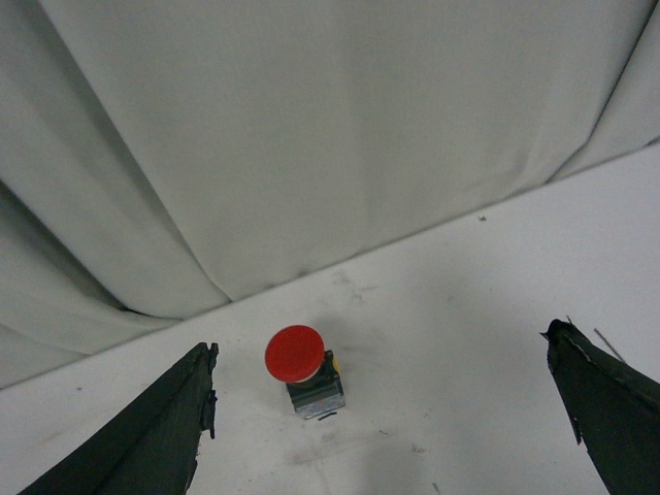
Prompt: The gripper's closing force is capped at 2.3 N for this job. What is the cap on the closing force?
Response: 2.3 N

Prompt: Robot, how far are your fingertips from the red button at [295, 356]? (Unit: inches) A rough figure will do. Spell it out.
Response: six inches

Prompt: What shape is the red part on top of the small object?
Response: It is round, like a disc.

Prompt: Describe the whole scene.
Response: A white, slightly marked tabletop runs up to a pale grey curtain that hangs in folds. A small dark block with a red cap and a bit of yellow stands on the table. Two dark gripper fingers reach in from the lower left and lower right, and they aren't holding anything.

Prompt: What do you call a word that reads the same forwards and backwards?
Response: A palindrome

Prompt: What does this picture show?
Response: A small device with a round red top sits on a white surface between two dark gripper fingers, with a pale curtain behind it.

